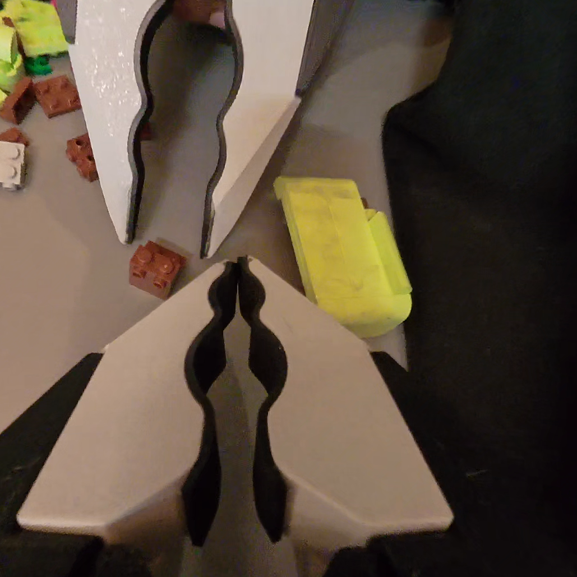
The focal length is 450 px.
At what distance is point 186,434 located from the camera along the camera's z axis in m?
0.075

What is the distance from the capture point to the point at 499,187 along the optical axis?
200 millimetres

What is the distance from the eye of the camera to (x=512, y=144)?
0.199 meters

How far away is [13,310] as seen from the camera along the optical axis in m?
0.150

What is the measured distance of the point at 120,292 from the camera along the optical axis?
16.5 centimetres

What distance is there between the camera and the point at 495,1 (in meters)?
0.203

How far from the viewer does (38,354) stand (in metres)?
0.147

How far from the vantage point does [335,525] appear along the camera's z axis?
65 mm

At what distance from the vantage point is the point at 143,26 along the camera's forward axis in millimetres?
137
